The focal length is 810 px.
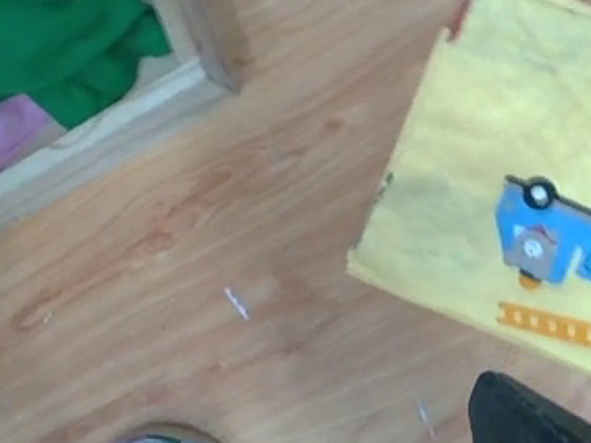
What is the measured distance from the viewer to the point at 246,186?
55.7 centimetres

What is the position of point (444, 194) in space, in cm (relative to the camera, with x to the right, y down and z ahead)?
(9.0, -1.6, 49.8)

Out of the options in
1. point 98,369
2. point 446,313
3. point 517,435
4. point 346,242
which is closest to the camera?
point 517,435

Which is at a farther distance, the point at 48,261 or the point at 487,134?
the point at 48,261

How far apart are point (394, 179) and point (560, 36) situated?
0.127 meters

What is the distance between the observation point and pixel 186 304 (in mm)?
566

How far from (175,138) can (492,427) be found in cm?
46.6

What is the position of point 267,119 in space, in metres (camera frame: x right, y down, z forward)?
(-0.019, -0.068, 0.556)

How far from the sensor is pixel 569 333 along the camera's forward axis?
0.463m

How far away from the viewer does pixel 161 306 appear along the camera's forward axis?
1.877ft

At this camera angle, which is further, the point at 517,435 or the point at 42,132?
the point at 42,132

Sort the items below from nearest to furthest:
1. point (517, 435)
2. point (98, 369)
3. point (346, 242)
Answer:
point (517, 435) < point (346, 242) < point (98, 369)

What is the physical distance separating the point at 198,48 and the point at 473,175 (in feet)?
0.622

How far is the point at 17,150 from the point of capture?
604 mm

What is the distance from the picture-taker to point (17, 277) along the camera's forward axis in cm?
61.6

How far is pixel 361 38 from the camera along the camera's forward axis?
538 mm

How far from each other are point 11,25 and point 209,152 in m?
0.159

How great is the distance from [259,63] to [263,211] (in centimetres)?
10.1

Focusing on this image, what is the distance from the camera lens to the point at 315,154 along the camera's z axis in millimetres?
542

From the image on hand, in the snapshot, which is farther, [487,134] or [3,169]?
[3,169]

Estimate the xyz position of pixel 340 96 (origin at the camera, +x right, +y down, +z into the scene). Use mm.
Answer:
(29, -81, 539)

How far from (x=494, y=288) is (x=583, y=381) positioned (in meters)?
0.076

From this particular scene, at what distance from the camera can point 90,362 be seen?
58.8 cm
